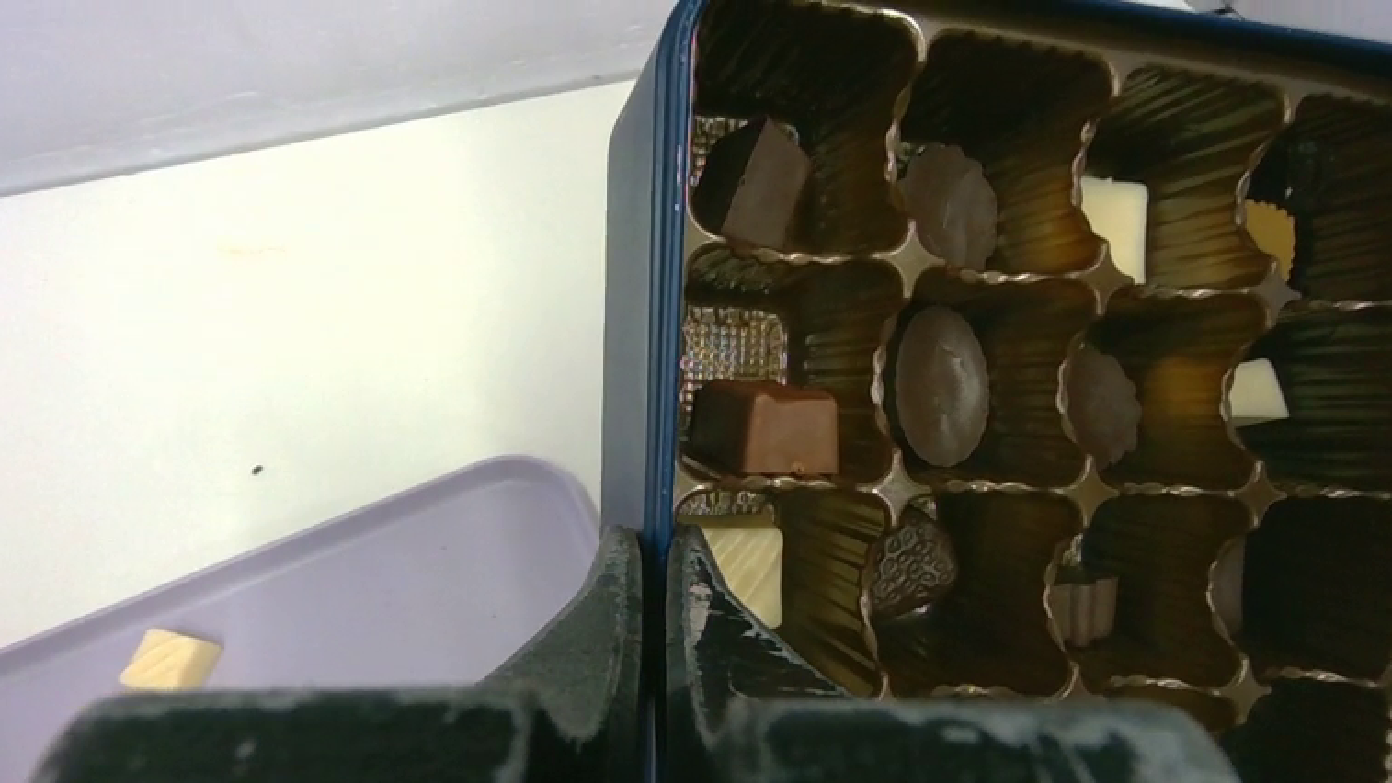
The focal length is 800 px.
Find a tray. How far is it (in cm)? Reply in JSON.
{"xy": [374, 601], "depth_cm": 33.6}
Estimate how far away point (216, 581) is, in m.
0.34
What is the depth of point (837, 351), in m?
0.17
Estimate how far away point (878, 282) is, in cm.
15.8
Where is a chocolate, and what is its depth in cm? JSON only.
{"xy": [764, 423], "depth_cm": 15.4}
